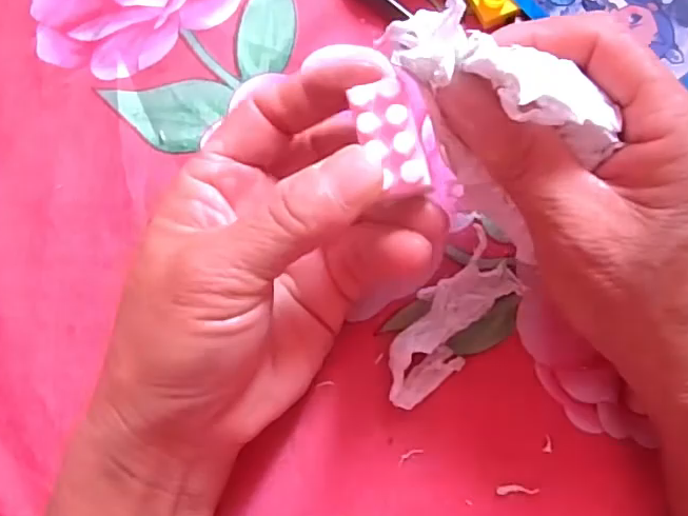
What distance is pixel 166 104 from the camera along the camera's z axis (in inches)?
9.35

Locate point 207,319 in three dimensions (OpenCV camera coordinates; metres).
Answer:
(-0.034, 0.015, 0.160)

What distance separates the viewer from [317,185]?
163 mm

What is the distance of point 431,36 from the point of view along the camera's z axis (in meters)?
0.162

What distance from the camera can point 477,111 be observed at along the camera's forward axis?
0.163 metres

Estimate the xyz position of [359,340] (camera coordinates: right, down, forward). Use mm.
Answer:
(5, 27, 215)

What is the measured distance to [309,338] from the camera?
19.8cm

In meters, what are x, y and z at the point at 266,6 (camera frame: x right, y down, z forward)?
(-0.030, -0.099, 0.238)

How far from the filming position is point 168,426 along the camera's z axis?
0.172 m

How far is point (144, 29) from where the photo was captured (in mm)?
242

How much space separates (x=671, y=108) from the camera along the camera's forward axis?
147 millimetres

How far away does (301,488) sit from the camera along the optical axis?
213 millimetres
